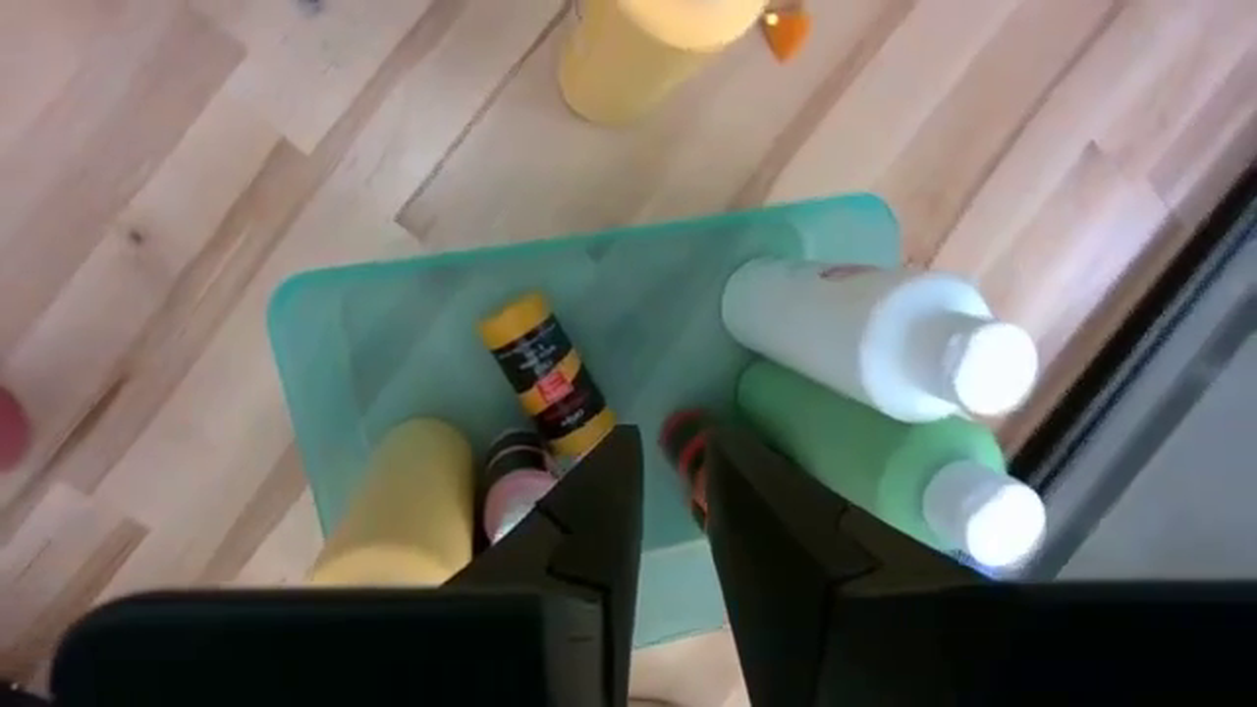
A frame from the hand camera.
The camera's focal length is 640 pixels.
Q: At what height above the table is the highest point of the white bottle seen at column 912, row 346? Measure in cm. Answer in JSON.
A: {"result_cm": 16.5}
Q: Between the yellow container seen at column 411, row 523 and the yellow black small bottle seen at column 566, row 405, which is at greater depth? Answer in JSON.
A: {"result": "yellow black small bottle"}
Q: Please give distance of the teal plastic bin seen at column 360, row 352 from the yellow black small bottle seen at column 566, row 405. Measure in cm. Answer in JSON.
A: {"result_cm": 10.2}
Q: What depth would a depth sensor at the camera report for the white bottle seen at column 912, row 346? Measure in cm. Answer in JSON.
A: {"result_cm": 18.9}
